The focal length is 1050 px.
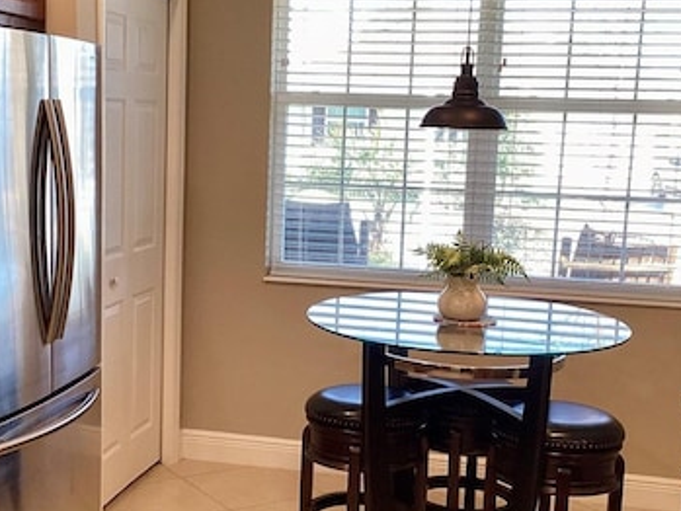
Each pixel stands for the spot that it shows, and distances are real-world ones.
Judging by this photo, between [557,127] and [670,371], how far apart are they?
1078mm

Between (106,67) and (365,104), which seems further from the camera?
(365,104)

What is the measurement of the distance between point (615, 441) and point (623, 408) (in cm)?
101

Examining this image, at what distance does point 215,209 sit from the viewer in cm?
452

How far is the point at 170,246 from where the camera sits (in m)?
4.43

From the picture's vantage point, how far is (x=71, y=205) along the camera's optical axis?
295cm

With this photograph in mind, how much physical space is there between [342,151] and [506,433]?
158cm

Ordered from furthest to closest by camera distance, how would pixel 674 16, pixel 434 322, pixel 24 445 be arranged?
pixel 674 16
pixel 434 322
pixel 24 445

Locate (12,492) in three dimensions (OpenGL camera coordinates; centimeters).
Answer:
(-90, -65, -282)

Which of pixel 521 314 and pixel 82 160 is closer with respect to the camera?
pixel 82 160

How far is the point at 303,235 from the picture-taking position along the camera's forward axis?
4527 millimetres

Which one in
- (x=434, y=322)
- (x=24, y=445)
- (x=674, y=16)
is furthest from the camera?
(x=674, y=16)

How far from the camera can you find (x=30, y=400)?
2.84 meters

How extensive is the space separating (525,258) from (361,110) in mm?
917

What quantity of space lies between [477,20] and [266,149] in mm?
1009

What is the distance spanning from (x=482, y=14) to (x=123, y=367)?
6.61ft

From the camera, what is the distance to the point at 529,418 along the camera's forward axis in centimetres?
323

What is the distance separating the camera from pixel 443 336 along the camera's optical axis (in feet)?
10.7

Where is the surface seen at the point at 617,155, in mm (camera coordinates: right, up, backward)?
(1099, 398, -4247)

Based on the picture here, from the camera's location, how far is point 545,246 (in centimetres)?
433

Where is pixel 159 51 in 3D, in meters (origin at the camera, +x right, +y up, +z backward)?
(-0.74, 0.83, -4.25)

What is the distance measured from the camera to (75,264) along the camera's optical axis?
3001 millimetres

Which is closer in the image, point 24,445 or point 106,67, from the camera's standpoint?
point 24,445
